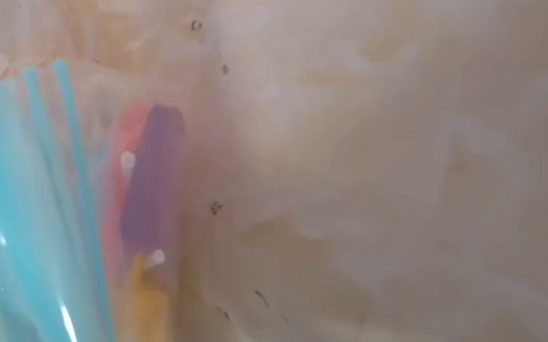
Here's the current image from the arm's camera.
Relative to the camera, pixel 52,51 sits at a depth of 5.7 inches.
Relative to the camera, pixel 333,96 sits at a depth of 3.8 inches.
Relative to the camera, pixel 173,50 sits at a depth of 4.6 inches.
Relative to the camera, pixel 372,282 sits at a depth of 3.9 inches.
